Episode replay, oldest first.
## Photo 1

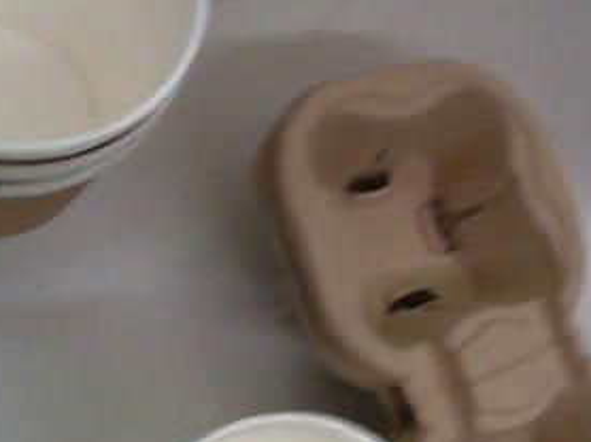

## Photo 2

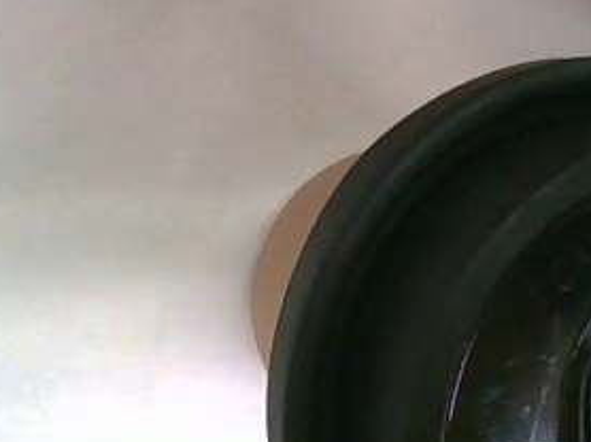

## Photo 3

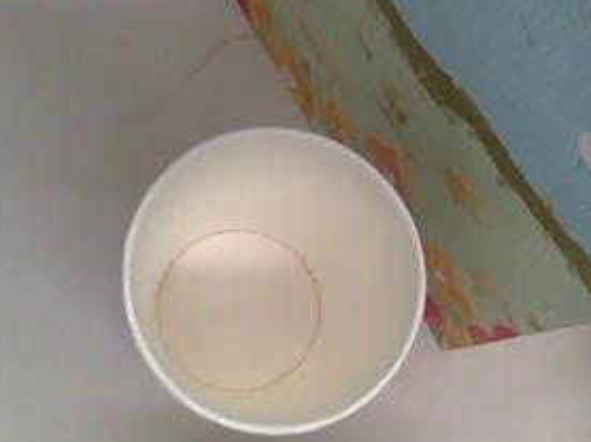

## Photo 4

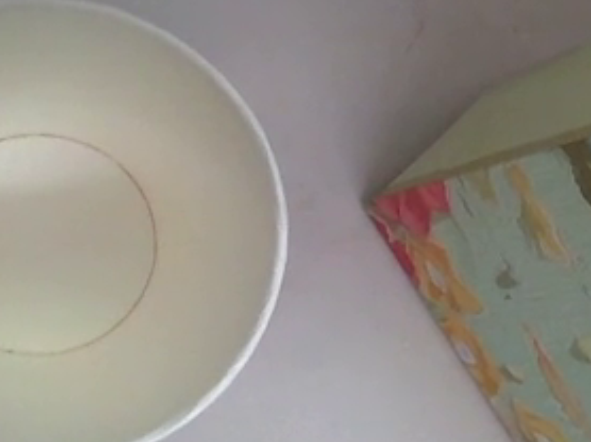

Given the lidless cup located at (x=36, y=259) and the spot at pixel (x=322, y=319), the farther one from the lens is the spot at pixel (x=322, y=319).
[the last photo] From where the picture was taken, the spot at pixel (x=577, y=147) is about 18.4 cm away.
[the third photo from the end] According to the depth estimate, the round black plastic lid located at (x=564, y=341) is 9.1 cm from the camera.
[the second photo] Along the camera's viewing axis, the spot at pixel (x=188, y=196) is 18.4 cm out.
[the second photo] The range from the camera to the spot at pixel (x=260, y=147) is 18.7 cm.
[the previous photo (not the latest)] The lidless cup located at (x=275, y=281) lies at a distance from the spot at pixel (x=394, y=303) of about 7.6 cm.
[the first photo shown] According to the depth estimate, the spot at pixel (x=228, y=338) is 30.3 cm from the camera.
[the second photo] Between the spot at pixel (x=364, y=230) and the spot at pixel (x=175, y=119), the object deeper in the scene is the spot at pixel (x=175, y=119).
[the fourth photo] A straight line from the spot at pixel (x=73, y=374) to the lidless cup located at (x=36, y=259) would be 3.7 cm long.
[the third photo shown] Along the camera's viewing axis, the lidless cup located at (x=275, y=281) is 32.9 cm out.
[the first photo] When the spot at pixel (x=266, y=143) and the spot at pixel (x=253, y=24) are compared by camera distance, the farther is the spot at pixel (x=253, y=24).
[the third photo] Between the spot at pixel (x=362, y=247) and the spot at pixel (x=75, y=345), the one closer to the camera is the spot at pixel (x=362, y=247).
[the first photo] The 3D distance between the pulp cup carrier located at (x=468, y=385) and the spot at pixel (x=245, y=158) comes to 12.6 cm.
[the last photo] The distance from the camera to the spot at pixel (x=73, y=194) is 24.7 cm.
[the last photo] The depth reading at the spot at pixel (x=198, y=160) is 20.5 cm.
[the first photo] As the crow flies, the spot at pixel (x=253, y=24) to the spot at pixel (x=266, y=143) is 9.3 cm.
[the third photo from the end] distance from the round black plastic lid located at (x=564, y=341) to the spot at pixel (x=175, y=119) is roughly 11.3 cm
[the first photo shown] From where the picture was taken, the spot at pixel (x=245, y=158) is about 32.6 cm away.
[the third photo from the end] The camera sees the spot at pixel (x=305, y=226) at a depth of 18.9 cm.
